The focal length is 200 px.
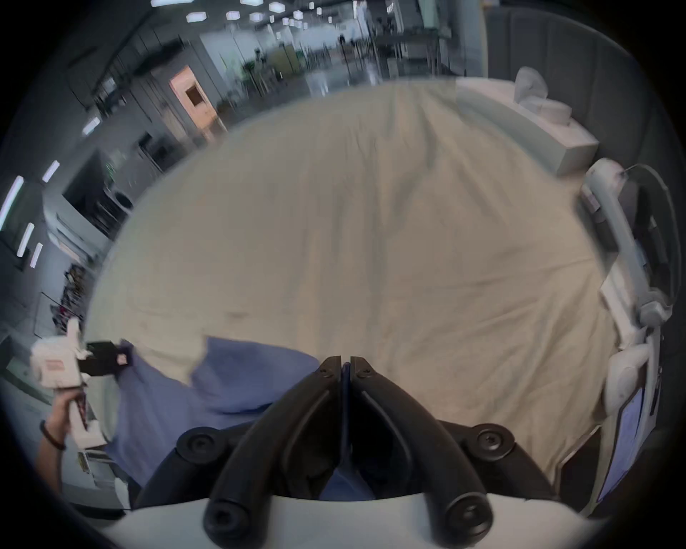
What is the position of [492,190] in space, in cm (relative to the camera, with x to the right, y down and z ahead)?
(21.0, -11.9, 22.0)

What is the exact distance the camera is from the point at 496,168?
0.237 m

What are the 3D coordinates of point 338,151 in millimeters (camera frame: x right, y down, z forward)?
(-9, -254, 369)

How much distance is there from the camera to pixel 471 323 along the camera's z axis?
0.528ft

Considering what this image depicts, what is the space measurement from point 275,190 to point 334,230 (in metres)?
0.188

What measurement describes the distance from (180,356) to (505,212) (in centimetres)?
50.7

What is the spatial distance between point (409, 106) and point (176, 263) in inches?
28.90

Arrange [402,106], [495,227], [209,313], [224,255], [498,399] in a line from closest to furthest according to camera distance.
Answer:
1. [498,399]
2. [495,227]
3. [209,313]
4. [224,255]
5. [402,106]

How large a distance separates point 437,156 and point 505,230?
6.93 inches

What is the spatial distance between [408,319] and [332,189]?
0.757 ft

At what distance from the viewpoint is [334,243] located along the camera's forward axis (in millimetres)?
249

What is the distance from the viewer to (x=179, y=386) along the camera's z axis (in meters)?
0.190

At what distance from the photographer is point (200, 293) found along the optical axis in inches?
11.29

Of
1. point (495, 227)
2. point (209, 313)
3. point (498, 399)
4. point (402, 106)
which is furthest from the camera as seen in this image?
point (402, 106)

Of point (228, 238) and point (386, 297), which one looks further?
point (228, 238)

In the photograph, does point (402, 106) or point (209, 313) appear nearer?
point (209, 313)

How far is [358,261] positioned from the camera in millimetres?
227

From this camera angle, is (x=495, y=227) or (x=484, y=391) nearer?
(x=484, y=391)

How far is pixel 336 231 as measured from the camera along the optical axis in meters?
0.259

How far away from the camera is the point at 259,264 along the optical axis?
273mm

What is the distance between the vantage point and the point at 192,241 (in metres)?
0.386

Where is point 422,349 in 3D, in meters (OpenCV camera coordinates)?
(0.071, 0.066, 0.165)

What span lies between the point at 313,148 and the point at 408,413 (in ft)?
1.639
